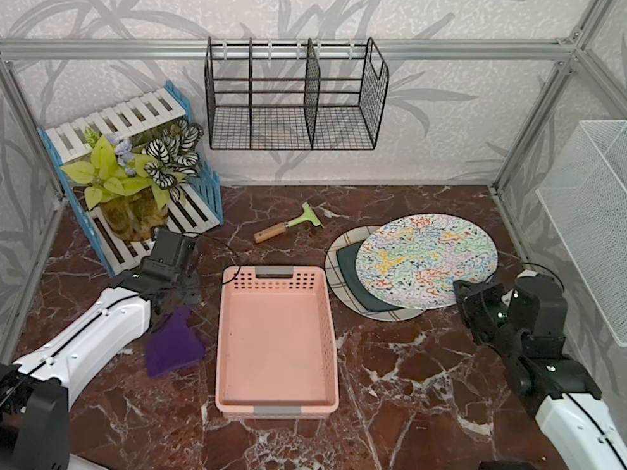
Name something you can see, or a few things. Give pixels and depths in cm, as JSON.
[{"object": "potted plant glass vase", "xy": [131, 180], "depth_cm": 93.2}, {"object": "blue white slatted crate", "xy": [61, 140], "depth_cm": 92.7}, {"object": "black wire basket", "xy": [259, 95], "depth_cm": 107.0}]
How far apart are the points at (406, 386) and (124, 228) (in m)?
0.70
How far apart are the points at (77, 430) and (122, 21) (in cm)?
78.9
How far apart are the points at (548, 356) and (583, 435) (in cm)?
12.6
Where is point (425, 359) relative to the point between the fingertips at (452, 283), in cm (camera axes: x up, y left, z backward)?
-16.4, 1.1, -10.4
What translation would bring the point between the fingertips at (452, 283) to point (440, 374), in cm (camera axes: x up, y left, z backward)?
-19.0, -1.2, -8.8
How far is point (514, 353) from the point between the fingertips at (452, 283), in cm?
21.9
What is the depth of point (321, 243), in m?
1.11
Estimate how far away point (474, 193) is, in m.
1.22
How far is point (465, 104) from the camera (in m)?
1.10
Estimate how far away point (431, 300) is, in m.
0.81
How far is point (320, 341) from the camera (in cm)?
94.1
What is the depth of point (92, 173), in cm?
89.2
